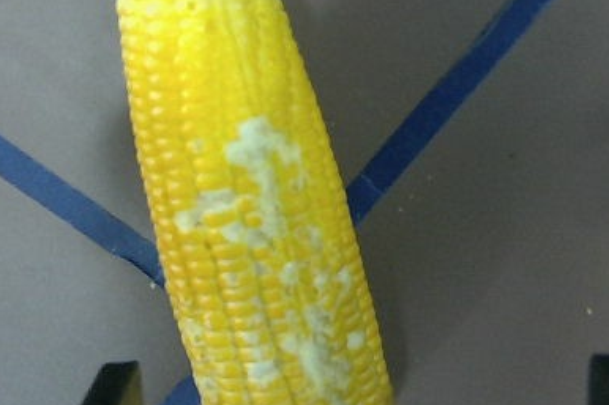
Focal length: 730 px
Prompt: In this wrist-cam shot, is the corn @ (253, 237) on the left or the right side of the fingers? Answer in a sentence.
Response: For alignment with the corn @ (253, 237), the direction of travel is left.

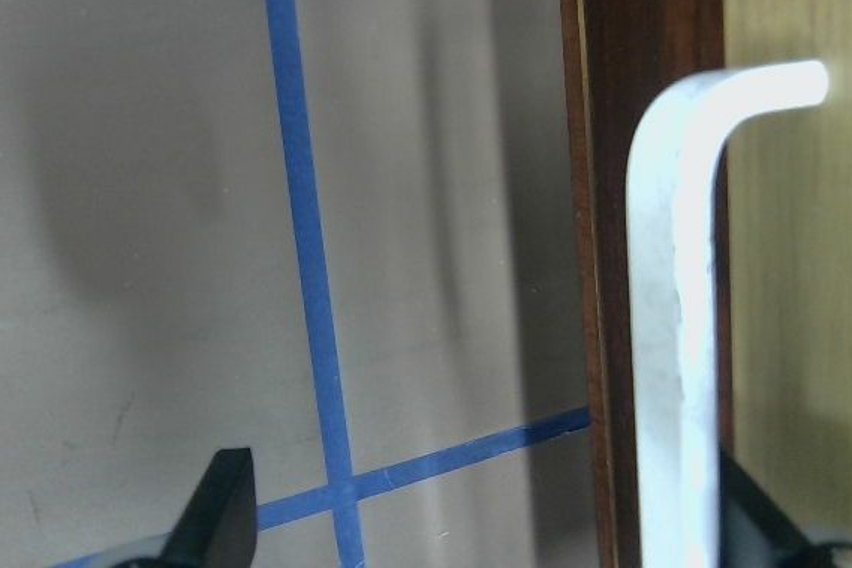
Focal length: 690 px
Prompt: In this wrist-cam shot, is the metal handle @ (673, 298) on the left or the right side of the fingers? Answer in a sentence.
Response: For alignment with the metal handle @ (673, 298), the direction of travel is right.

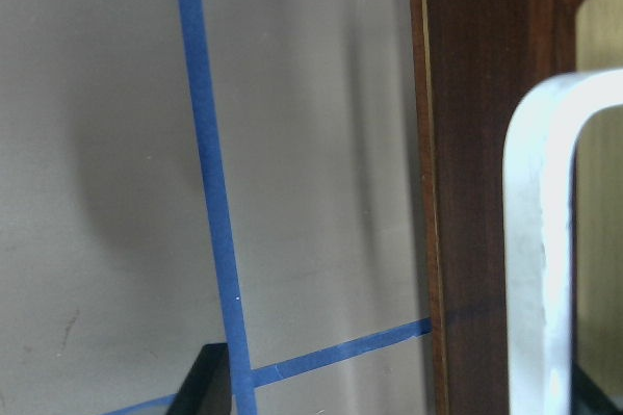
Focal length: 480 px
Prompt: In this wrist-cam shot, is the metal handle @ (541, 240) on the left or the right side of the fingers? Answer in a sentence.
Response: For alignment with the metal handle @ (541, 240), the direction of travel is right.

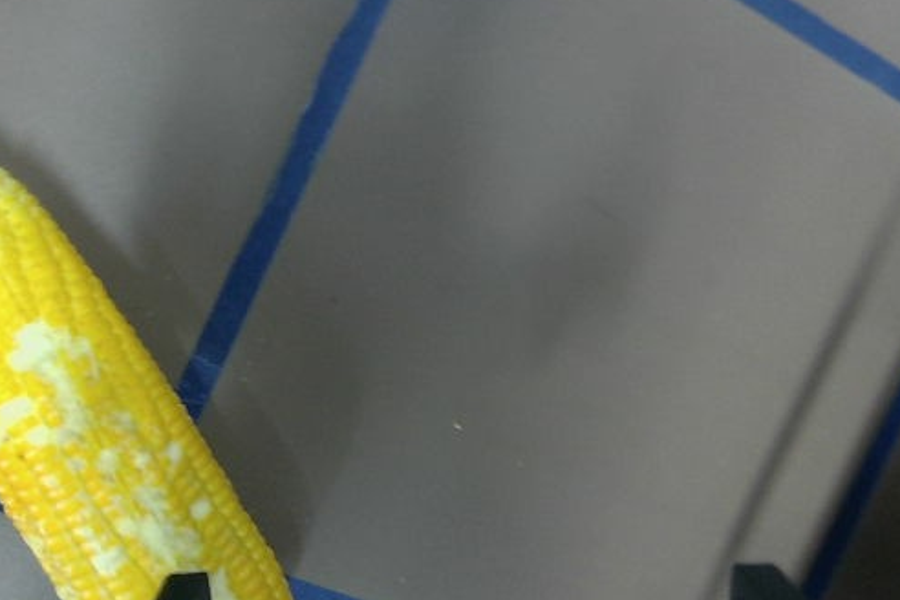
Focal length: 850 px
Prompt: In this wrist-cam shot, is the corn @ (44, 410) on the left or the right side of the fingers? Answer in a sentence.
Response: For alignment with the corn @ (44, 410), the direction of travel is left.

